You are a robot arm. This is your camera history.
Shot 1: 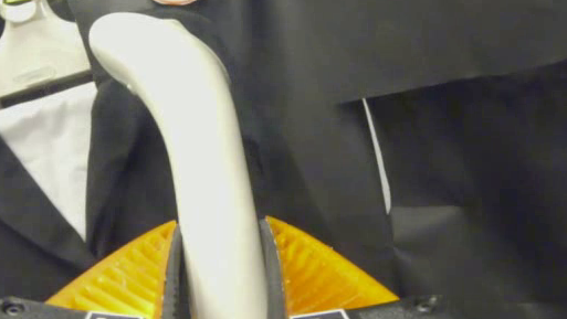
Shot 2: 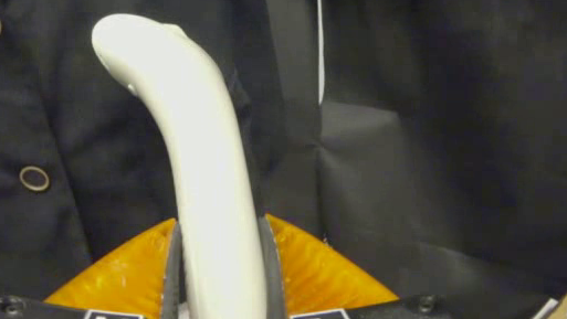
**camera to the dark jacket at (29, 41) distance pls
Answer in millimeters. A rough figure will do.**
177 mm

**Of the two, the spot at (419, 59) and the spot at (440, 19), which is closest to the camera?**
the spot at (440, 19)

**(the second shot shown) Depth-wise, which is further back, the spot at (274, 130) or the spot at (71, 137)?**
the spot at (274, 130)

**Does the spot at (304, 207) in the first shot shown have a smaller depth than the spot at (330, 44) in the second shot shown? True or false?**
true

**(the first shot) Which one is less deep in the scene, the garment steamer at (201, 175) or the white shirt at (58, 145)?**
the garment steamer

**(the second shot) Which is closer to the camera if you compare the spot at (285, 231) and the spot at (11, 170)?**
the spot at (285, 231)

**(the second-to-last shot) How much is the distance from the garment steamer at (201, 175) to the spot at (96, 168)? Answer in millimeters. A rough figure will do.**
197 mm

